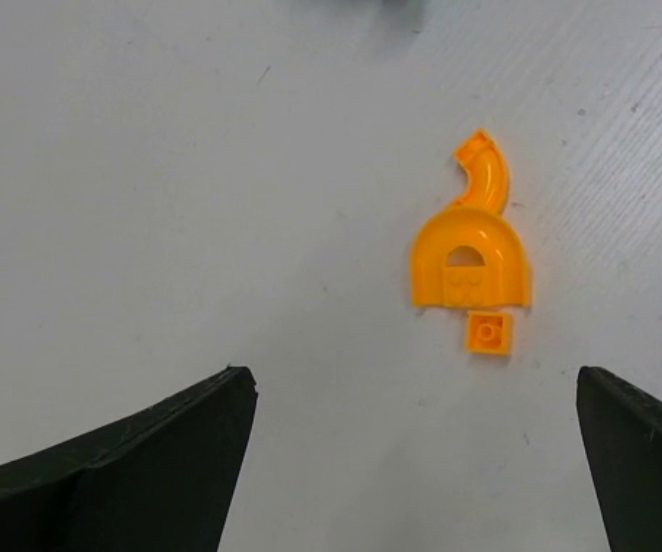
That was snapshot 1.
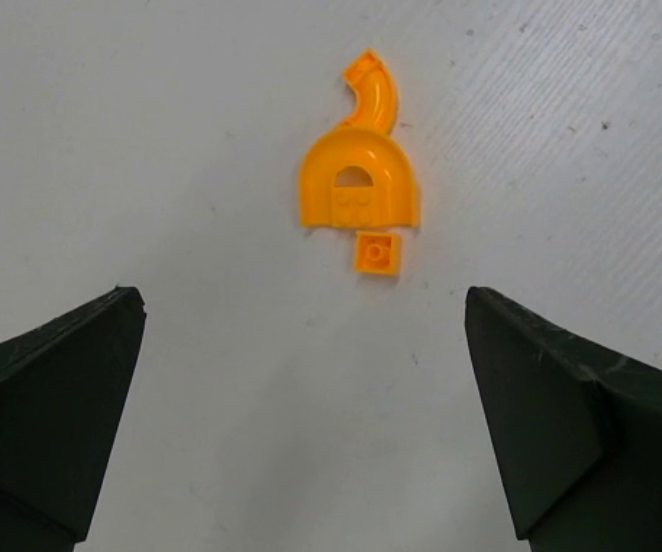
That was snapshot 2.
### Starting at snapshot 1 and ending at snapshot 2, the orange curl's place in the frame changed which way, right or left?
Left

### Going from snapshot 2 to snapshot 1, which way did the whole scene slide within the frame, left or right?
Right

